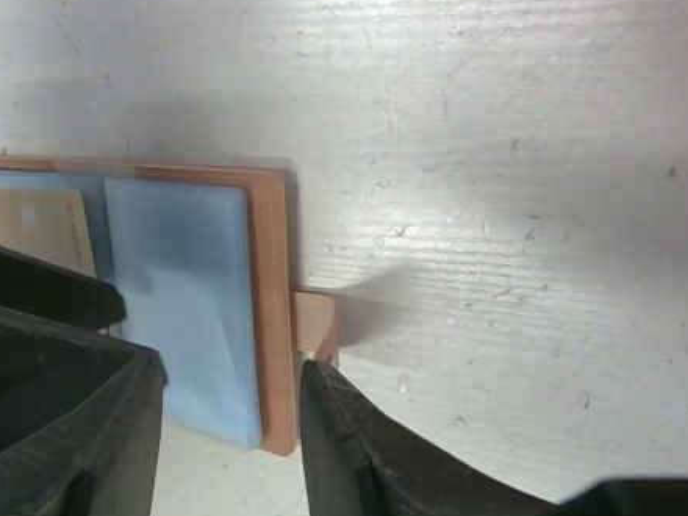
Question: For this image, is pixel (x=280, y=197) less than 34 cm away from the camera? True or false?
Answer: true

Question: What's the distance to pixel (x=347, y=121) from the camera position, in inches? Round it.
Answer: Somewhere near 8 in.

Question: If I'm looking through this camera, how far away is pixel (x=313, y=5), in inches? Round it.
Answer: 8 in or so.

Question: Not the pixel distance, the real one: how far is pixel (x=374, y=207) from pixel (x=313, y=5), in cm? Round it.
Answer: 6 cm

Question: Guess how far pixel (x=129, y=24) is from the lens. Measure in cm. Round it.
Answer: Roughly 22 cm.

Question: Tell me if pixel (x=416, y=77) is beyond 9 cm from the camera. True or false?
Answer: true

